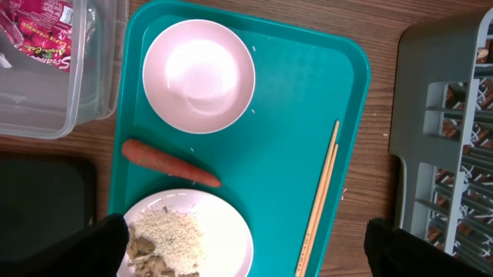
<question>Are my jaws positioned on the left of the pinkish bowl at column 199, row 69?</question>
<answer>No</answer>
<question>Which way along the image's horizontal axis does the pinkish bowl at column 199, row 69 need to go to meet the red snack wrapper? Reply with left or right.</question>
<answer>Left</answer>
<question>If the orange carrot were picked up and set down at the teal tray at column 264, row 155, which way would it have moved across the image: left or right?</question>
<answer>Right</answer>
